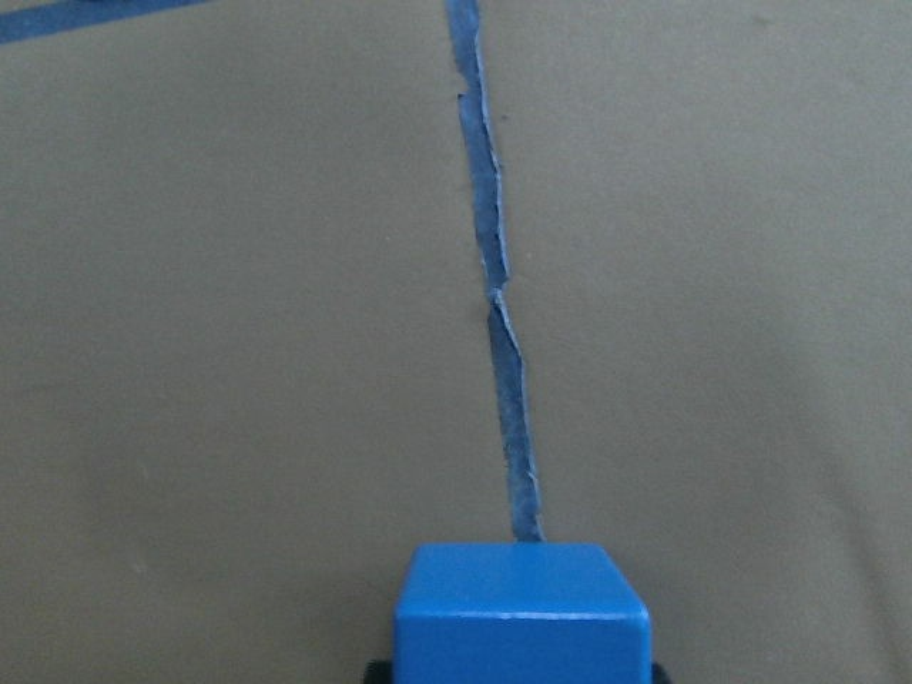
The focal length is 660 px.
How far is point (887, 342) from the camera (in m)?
0.171
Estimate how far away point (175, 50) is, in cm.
20.0
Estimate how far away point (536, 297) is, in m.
0.183
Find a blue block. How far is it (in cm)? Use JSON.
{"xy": [489, 613], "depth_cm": 12.4}
